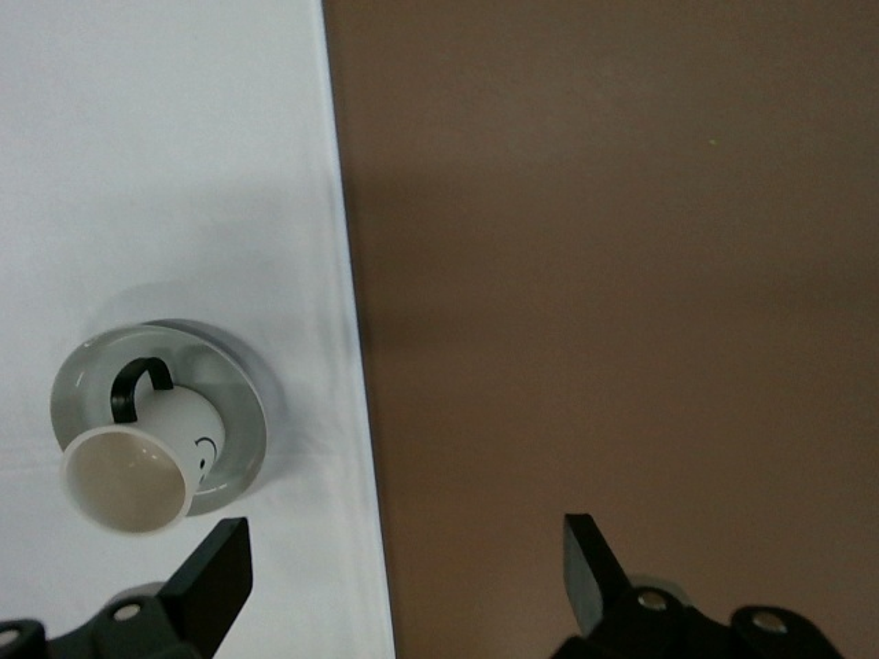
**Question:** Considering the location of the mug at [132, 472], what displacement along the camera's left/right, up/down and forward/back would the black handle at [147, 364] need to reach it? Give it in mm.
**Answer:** 27 millimetres left, 92 millimetres down, 25 millimetres forward

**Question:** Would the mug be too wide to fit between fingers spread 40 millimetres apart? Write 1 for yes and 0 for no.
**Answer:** 1

